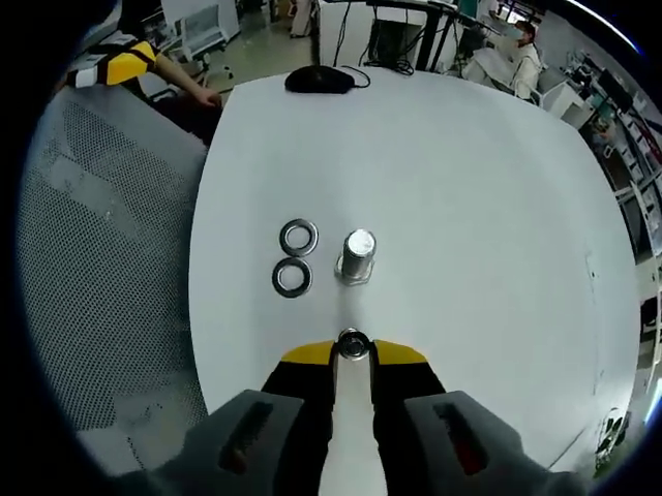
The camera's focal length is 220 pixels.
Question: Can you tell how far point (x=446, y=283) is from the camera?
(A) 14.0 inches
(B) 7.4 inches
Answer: (B)

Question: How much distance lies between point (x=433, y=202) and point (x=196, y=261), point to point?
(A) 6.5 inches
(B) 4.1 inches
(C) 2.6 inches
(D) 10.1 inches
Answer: (D)

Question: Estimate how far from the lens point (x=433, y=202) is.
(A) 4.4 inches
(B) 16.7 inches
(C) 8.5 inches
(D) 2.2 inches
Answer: (C)

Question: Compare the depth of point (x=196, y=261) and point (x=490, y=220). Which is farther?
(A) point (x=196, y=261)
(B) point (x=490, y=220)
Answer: (B)

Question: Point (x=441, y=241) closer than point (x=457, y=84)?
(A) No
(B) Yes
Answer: (B)

